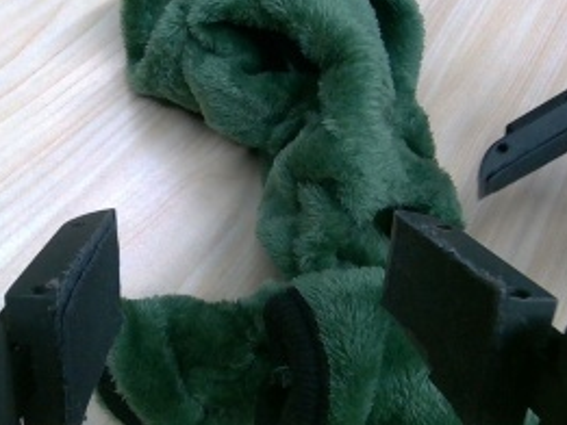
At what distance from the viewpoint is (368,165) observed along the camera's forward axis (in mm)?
160

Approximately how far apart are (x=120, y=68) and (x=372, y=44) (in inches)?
5.06

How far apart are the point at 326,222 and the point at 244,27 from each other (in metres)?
0.09

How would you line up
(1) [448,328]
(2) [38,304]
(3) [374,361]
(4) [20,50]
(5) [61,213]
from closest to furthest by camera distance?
(2) [38,304] → (1) [448,328] → (3) [374,361] → (5) [61,213] → (4) [20,50]

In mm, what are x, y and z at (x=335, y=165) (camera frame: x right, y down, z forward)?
(17, -16, 162)

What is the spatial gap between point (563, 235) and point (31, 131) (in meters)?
0.26

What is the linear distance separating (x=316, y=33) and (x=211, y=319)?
10.3cm

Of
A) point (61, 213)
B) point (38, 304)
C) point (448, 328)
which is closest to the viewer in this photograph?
point (38, 304)

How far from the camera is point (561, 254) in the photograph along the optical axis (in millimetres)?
253

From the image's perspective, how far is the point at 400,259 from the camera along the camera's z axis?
10.0cm

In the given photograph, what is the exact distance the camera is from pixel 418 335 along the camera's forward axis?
94 mm

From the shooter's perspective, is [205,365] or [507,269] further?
[205,365]

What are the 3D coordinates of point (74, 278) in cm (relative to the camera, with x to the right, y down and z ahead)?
(-3.4, 1.1, 7.3)

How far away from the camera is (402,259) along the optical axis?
3.89 inches

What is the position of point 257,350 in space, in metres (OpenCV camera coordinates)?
(-0.009, 0.044, 0.151)

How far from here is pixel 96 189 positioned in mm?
197

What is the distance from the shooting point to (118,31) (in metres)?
0.24

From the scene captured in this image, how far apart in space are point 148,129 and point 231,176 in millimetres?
46

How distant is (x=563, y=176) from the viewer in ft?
0.91

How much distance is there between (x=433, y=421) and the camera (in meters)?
0.15

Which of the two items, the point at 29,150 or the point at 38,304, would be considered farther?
the point at 29,150

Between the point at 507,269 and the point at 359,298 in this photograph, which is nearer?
the point at 507,269

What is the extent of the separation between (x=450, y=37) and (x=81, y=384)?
29.9 cm
